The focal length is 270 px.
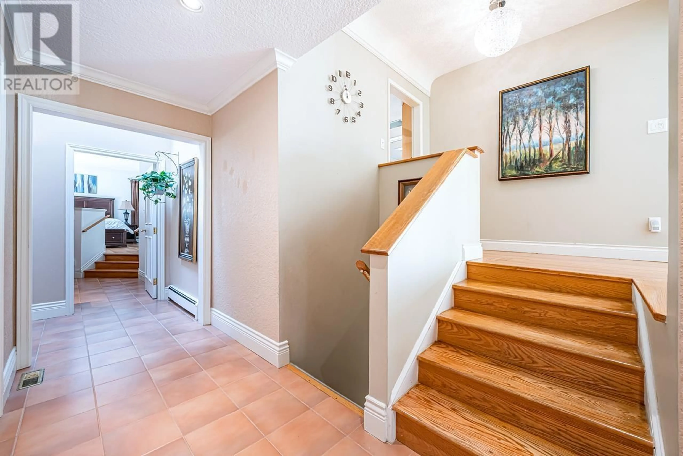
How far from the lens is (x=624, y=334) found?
4.60 feet

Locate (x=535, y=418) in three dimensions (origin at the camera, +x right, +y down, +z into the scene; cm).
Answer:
(89, 87, 124)

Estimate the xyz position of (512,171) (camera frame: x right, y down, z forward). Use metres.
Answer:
(2.19, -0.72, 3.47)

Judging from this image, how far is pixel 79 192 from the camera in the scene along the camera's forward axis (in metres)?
7.91

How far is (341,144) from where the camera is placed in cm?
277

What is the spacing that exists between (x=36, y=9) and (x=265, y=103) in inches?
55.7

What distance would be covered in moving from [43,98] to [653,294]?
4033 millimetres

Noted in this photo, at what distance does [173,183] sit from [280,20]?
2932 millimetres

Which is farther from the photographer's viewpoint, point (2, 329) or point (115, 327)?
point (115, 327)

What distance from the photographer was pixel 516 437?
1.23 meters

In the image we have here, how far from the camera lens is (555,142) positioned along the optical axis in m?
3.16

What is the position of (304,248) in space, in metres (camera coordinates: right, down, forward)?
(-0.33, 0.18, 2.40)

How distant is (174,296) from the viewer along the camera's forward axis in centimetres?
377

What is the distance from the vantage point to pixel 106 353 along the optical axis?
232cm

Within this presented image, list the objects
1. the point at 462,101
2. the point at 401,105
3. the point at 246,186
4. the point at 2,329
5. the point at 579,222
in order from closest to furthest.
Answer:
the point at 2,329
the point at 246,186
the point at 579,222
the point at 462,101
the point at 401,105

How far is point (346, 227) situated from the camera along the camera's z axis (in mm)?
2828

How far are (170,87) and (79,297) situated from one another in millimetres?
3606

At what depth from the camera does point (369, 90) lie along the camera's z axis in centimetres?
316

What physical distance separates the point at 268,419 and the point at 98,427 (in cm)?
90

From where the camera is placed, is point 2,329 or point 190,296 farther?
point 190,296

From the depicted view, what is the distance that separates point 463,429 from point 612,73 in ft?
12.5

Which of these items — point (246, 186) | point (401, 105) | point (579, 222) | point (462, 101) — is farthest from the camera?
point (401, 105)

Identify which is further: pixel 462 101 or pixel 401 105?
pixel 401 105
